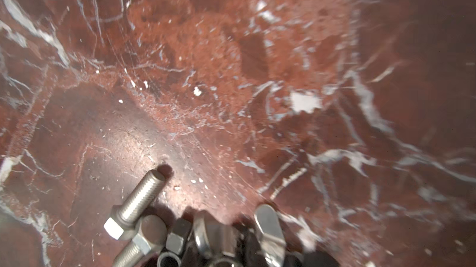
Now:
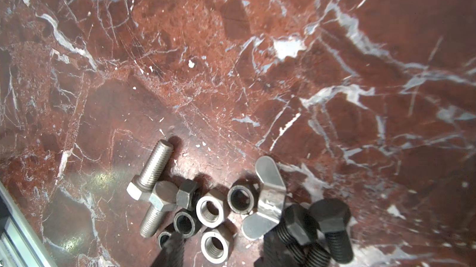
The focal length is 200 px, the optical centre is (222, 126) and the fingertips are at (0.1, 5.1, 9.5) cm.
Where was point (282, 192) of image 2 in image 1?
[281, 245]
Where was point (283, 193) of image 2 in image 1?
[282, 247]
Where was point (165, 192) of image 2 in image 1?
[152, 231]
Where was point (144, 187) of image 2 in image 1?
[125, 223]
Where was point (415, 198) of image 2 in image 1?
[390, 259]
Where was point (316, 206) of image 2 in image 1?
[310, 261]
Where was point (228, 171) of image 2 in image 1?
[224, 213]
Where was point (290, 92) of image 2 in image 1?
[299, 146]
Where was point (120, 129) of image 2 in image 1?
[95, 145]
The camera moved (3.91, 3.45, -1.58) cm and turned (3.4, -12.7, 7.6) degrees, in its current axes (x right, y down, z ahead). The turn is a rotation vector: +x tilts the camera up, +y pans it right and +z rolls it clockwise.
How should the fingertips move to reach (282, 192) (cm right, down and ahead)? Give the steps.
Match in image 1: (281, 245)
Lens distortion: small
Without the rotation = (281, 245) rotated by (-3.4, 12.7, -7.6) degrees = (356, 263)
Disparity in x = 356 - 282 = 74 px
Pixels from centre = 356 - 222 = 134 px
Depth = (focal length * move right - pixels from centre * move ahead) / disparity = (200 * 3.91 - 134 * (-1.58)) / 74 = (782 - (-211.72)) / 74 = 993.72 / 74 = 13.4 cm
Right of the camera: about 4.0 cm
Down from the camera: about 4.1 cm
From the fingertips = (right, down, depth) - fingertips = (4.0, 4.1, 13.4) - (0.1, 5.1, 9.5) = (3.9, -1.0, 3.9) cm
Between the fingers? no
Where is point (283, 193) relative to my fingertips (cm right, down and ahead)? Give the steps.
Match in image 1: (282, 247)
Lens distortion: small
Without the rotation = (282, 247) rotated by (-3.4, 12.7, -7.6) degrees = (358, 265)
Disparity in x = 358 - 283 = 75 px
Pixels from centre = 358 - 222 = 136 px
Depth = (focal length * move right - pixels from centre * move ahead) / disparity = (200 * 3.91 - 136 * (-1.58)) / 75 = (782 - (-214.88)) / 75 = 996.88 / 75 = 13.3 cm
Right of the camera: about 4.1 cm
Down from the camera: about 4.2 cm
From the fingertips = (right, down, depth) - fingertips = (4.1, 4.2, 13.3) - (0.1, 5.1, 9.5) = (4.0, -0.9, 3.8) cm
Between the fingers? no
